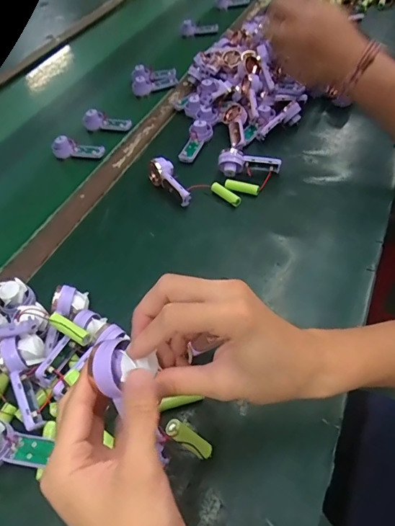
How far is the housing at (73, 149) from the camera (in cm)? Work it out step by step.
Opposite edges: (51, 144), (101, 158)
Physical span ≈ 8.9 cm
Span in the image = sqrt((101 - 51)^2 + (158 - 144)^2) = 52 px
Focal length ≈ 400 px
Depth = focal length * physical span / span in the image = 400 * 8.9 / 52 = 68.5 cm
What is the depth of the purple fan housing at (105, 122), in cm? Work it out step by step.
Opposite edges: (82, 119), (131, 121)
Physical span ≈ 9.1 cm
Span in the image = sqrt((131 - 82)^2 + (121 - 119)^2) = 49 px
Depth = focal length * physical span / span in the image = 400 * 9.1 / 49 = 74.3 cm
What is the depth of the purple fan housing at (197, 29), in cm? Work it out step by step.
Opposite edges: (180, 29), (218, 25)
Physical span ≈ 9.4 cm
Span in the image = sqrt((218 - 180)^2 + (29 - 25)^2) = 38 px
Depth = focal length * physical span / span in the image = 400 * 9.4 / 38 = 98.9 cm
